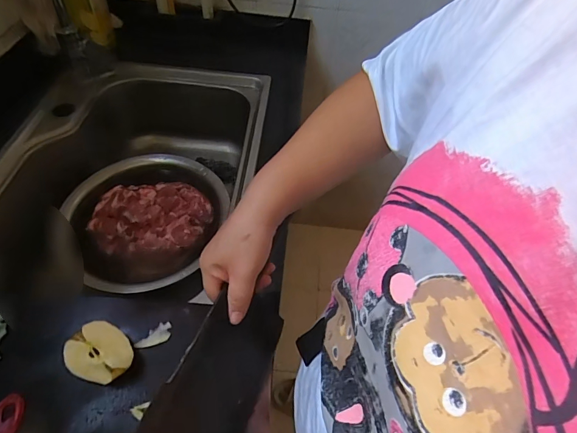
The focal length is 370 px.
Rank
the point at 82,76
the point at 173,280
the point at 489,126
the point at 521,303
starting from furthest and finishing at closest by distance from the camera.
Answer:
the point at 82,76 > the point at 173,280 > the point at 489,126 > the point at 521,303

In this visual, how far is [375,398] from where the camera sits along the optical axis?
230 millimetres

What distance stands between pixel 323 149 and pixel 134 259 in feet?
1.519

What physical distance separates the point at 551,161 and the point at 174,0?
100.8 cm

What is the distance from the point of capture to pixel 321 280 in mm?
1458

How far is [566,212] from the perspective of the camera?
0.550 ft

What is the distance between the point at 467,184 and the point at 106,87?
81.0 cm

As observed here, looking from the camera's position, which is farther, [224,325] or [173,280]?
[173,280]

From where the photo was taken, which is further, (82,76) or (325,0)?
(325,0)

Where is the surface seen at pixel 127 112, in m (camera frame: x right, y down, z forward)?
(-0.379, -0.246, 0.875)

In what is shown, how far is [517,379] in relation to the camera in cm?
16.4

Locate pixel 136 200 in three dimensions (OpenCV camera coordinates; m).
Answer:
(-0.284, -0.029, 0.693)

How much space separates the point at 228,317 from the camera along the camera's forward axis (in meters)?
0.369

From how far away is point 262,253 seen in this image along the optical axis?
1.167ft

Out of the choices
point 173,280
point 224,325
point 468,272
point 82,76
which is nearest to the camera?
point 468,272

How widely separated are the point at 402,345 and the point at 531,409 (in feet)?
0.203

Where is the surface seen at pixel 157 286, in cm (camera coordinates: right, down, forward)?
(-21.3, 11.3, 60.3)

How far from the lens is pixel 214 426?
0.358 m

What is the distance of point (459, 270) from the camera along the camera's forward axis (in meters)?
0.192

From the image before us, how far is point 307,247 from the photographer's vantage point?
1.426 metres

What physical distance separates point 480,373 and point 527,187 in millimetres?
93

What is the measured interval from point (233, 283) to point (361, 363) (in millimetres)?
150

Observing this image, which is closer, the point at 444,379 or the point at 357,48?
the point at 444,379
